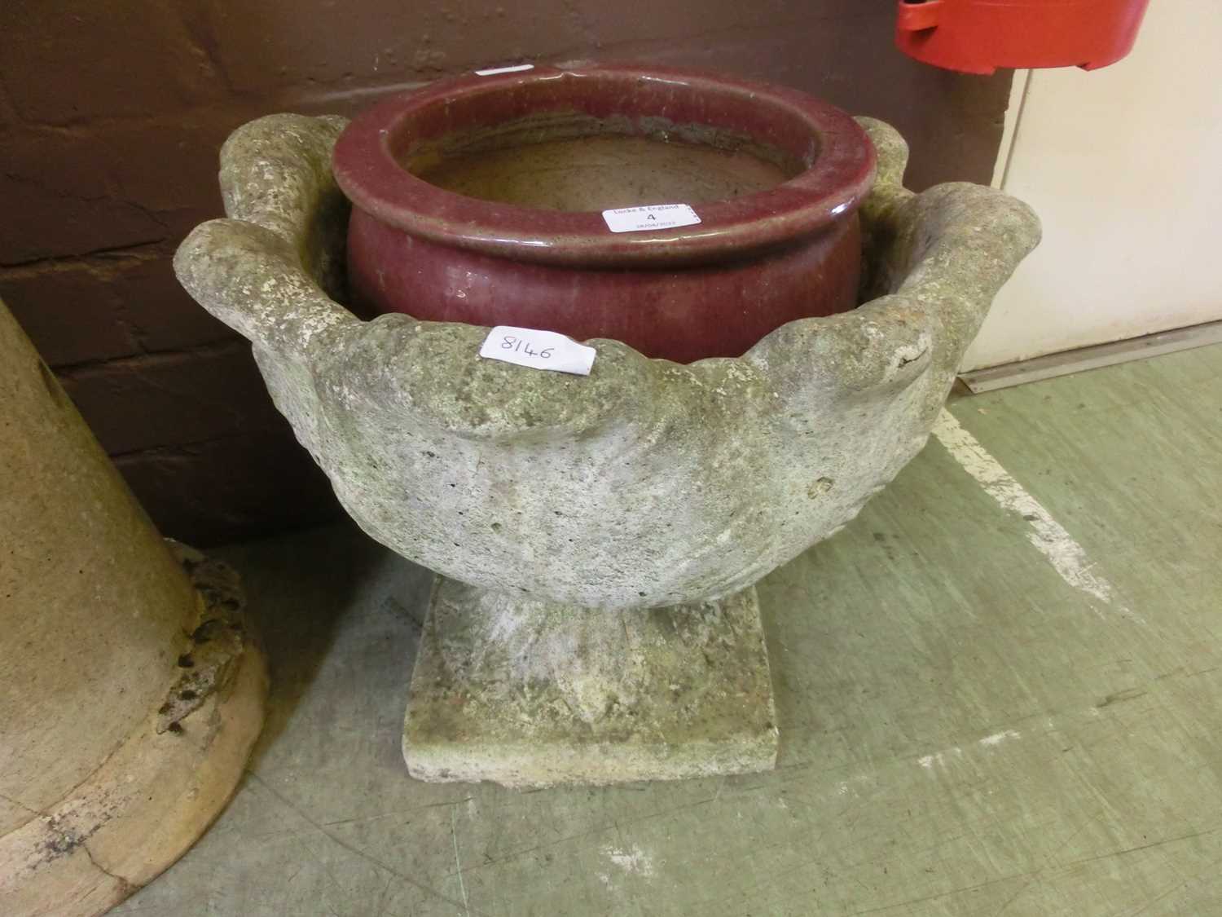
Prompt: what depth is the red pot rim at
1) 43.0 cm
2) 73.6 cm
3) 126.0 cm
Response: 2

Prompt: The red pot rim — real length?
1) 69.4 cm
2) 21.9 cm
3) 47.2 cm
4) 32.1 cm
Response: 4

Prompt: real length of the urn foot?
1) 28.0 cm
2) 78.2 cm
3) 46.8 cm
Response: 1

